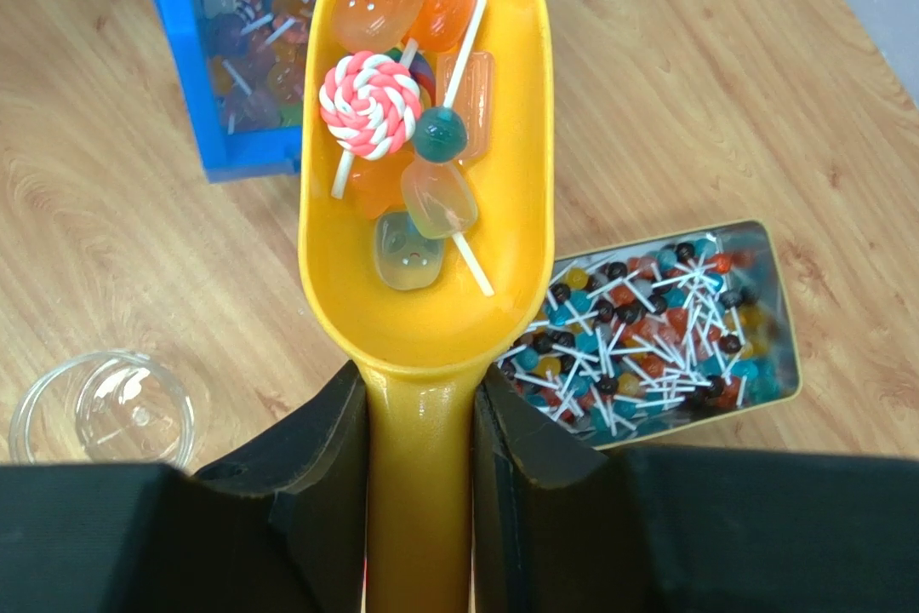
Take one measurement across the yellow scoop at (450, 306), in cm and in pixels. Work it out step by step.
Real size ≈ 5.1 cm
Edge pixels: (311, 306), (539, 306)
Size in pixels = 539 − 311 = 228 px
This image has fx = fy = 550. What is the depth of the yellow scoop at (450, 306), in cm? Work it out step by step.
Distance from the camera = focal length × real size ÷ size in pixels = 550 × 5.1 ÷ 228 = 12.3 cm
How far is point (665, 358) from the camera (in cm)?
34.7
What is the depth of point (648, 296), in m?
0.356
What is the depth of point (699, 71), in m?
0.385
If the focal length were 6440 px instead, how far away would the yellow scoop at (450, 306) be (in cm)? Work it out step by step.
Distance from the camera = focal length × real size ÷ size in pixels = 6440 × 5.1 ÷ 228 = 144.1 cm
